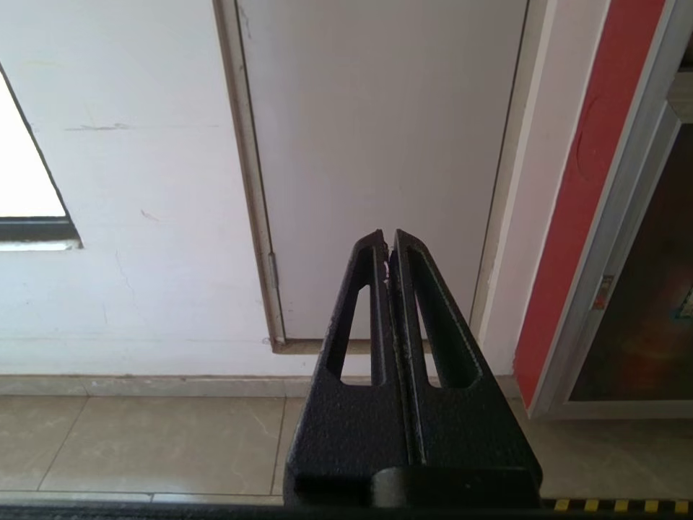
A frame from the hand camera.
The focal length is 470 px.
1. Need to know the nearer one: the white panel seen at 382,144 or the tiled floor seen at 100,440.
the white panel
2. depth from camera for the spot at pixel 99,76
89 centimetres
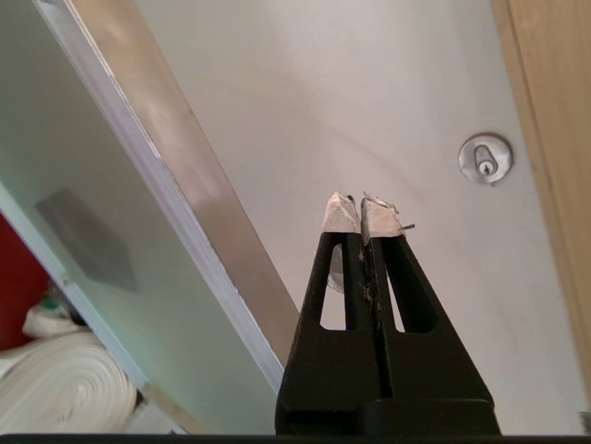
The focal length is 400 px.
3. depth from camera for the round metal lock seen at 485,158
35 centimetres
